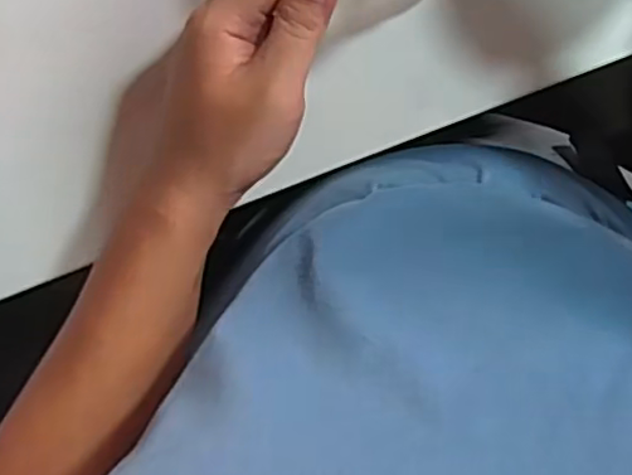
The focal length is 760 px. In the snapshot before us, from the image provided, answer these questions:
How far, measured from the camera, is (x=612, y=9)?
1.326 feet

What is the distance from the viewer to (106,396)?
348mm

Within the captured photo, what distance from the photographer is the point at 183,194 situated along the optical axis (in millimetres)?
338

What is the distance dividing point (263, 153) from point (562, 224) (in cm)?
13.7

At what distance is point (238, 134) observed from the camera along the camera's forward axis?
324 millimetres

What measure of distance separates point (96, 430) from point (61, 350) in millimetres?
38

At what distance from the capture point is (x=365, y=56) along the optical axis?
0.424 meters

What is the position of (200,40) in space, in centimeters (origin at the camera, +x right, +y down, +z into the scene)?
(-4.6, -8.3, 32.2)

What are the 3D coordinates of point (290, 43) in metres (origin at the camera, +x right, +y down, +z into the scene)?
(-0.010, -0.081, 0.313)

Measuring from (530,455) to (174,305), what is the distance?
0.595ft

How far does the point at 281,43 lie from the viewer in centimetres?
31.4

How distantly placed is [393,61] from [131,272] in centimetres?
18.1

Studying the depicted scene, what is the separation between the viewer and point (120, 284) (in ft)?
1.151

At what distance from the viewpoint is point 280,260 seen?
13.93 inches

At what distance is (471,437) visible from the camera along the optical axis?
233mm

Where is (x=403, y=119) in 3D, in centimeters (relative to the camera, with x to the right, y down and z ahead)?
(5.1, -6.9, 43.2)
